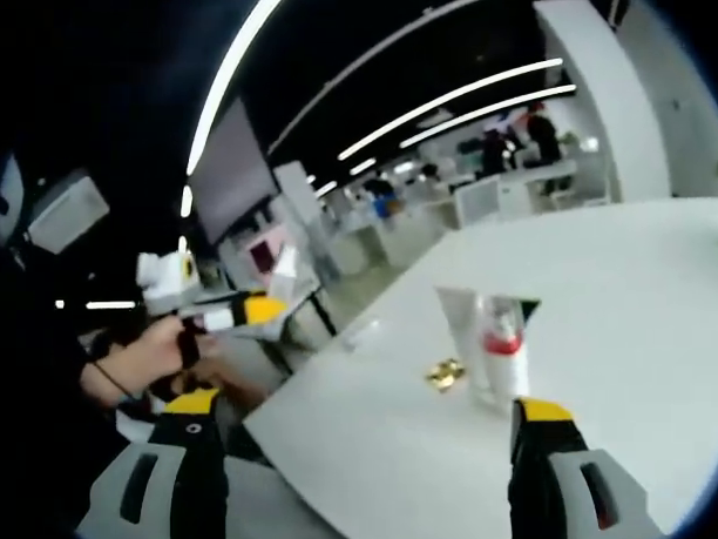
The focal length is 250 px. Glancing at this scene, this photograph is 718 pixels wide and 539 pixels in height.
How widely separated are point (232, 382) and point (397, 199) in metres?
2.735

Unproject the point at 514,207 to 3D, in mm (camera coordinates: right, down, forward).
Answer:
(1431, -601, 1940)

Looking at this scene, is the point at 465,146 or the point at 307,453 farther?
the point at 465,146

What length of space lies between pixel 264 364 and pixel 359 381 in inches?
57.64

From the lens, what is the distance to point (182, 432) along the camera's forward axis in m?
0.059

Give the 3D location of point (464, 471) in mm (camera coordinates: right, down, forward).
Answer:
(121, 235, 200)

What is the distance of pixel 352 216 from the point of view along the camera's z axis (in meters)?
3.526

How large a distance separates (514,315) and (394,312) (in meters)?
0.483

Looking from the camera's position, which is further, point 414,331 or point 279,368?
point 279,368

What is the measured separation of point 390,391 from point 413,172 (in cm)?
466.3

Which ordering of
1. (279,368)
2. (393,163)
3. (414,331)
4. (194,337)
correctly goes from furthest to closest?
(393,163), (279,368), (414,331), (194,337)

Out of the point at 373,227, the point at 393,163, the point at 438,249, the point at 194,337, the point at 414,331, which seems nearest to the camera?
the point at 194,337

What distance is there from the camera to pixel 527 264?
0.557m

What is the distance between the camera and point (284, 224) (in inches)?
29.82

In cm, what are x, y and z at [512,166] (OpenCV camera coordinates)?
(246.5, -173.5, 326.1)

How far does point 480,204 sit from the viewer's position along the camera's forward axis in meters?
1.700

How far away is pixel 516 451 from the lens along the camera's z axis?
0.058m

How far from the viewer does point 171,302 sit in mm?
224

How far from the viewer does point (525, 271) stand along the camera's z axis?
53.2 cm

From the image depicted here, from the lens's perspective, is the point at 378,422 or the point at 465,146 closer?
the point at 378,422

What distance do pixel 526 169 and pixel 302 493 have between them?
3452 millimetres

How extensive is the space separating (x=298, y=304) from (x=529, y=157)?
3.798 meters

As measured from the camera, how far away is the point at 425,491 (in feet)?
0.644
